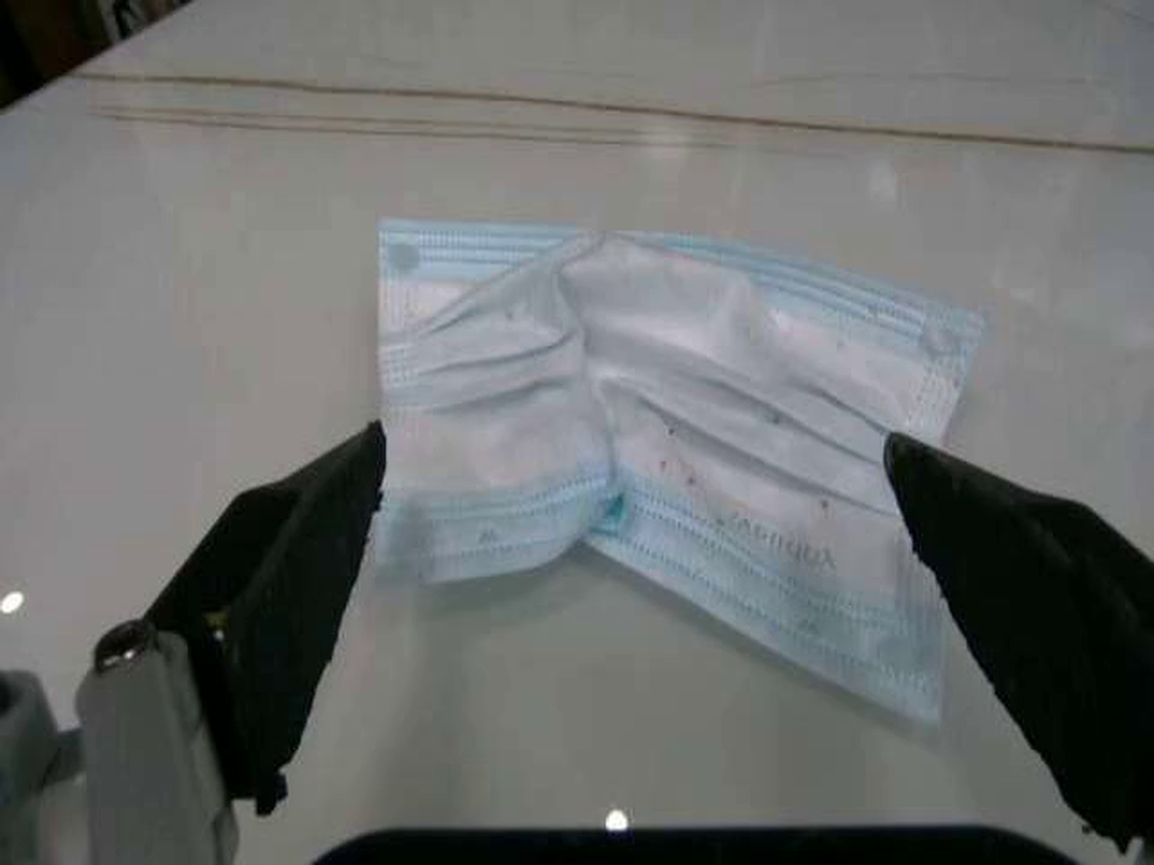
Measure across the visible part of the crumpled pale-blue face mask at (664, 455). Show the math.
Physical size: about 8.1 cm
Edges: (634, 570), (720, 244)
Apparent size = sqrt((720 - 634)^2 + (570 - 244)^2) = 337 px
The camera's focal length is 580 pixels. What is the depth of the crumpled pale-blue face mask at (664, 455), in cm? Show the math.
Depth = focal length * physical size / apparent size = 580 * 8.1 / 337 = 13.9 cm
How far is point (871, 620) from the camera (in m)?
0.121
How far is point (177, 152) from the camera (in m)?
0.251
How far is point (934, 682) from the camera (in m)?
0.116
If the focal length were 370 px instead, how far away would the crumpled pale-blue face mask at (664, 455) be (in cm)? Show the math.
Depth = focal length * physical size / apparent size = 370 * 8.1 / 337 = 8.9 cm
